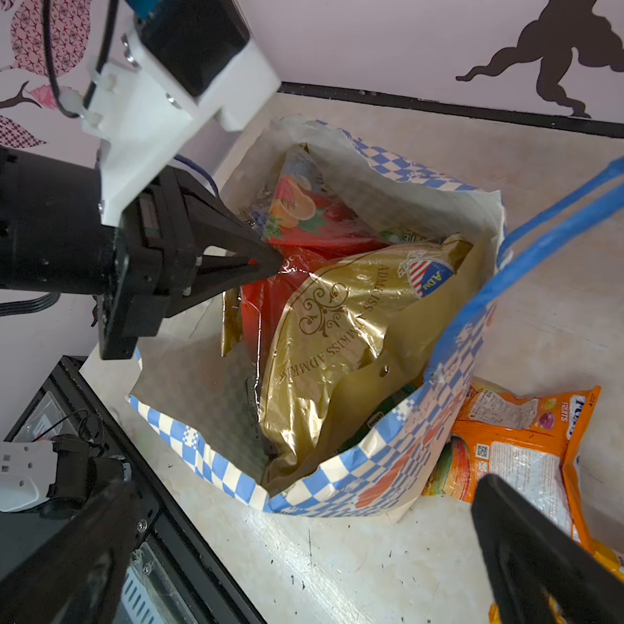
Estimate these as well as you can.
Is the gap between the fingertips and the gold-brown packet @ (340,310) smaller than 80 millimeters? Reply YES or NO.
NO
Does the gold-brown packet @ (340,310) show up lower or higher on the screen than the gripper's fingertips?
higher
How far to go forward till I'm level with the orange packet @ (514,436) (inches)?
about 7.1 inches
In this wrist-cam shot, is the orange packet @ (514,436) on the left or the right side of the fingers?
right
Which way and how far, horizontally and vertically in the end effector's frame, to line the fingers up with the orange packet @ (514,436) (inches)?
7.7 inches to the right; 6.6 inches down
